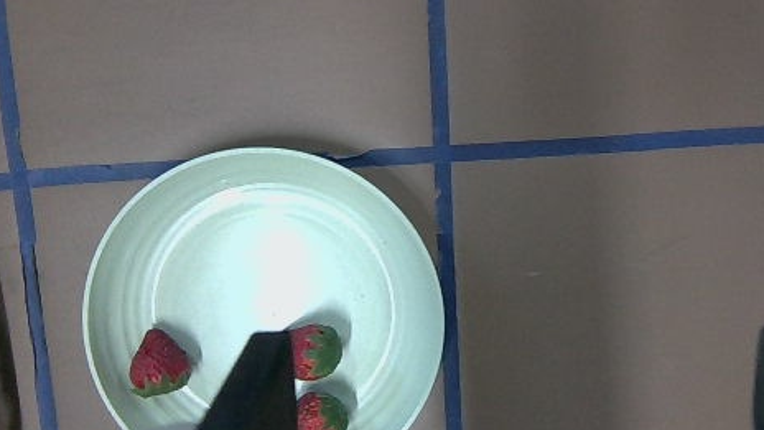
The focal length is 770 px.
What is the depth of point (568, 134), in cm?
43.8
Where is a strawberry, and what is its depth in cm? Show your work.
Pixel: (160, 369)
Edges: (147, 395), (174, 341)
Size in pixels = √((174 - 147)² + (395 - 341)²) = 60 px
Real size ≈ 3.2 cm
Depth = focal length · real size / size in pixels = 770 · 3.2 / 60 = 41.1 cm
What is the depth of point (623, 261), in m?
0.450
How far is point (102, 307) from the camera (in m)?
0.427
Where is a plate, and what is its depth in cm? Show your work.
Pixel: (244, 241)
Edges: (100, 245), (433, 379)
Size in pixels = √((433 - 100)² + (379 - 245)²) = 359 px
Real size ≈ 19.6 cm
Depth = focal length · real size / size in pixels = 770 · 19.6 / 359 = 42.0 cm
